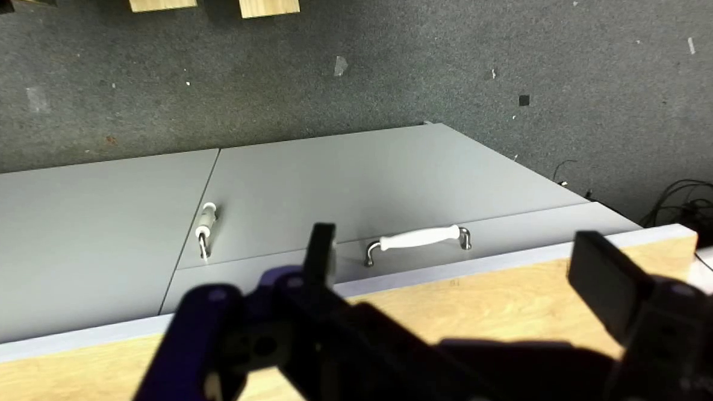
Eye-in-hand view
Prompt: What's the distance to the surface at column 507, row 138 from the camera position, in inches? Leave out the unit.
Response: 50.0

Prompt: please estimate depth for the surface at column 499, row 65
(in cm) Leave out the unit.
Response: 120.0

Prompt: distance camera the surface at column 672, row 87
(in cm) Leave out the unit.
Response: 131.2

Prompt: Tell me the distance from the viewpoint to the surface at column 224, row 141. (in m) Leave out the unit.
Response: 1.143

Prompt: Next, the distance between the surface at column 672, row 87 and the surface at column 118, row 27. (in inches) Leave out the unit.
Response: 59.7

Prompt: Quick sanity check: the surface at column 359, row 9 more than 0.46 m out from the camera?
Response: Yes

